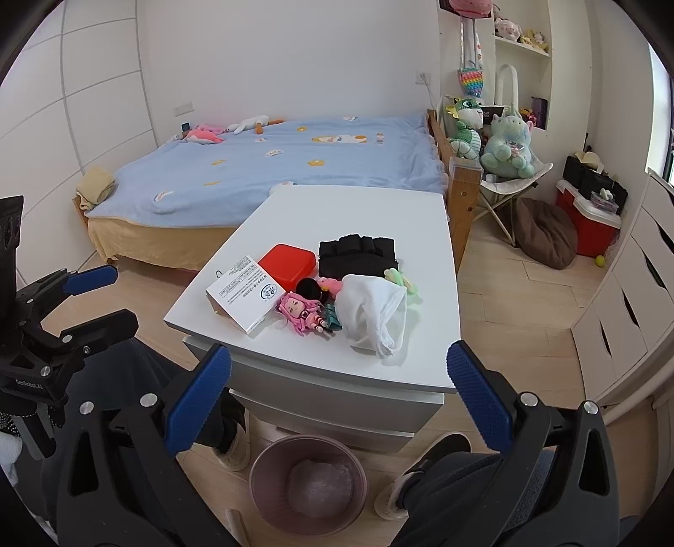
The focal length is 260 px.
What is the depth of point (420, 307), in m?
0.269
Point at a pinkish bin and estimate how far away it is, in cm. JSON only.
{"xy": [307, 484], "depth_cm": 45.4}
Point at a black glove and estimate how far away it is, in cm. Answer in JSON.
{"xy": [356, 255], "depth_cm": 28.8}
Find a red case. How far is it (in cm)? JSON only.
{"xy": [288, 261], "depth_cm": 31.3}
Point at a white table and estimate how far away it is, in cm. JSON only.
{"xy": [362, 211], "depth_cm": 43.1}
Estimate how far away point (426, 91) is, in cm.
118.4
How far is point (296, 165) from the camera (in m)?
0.873
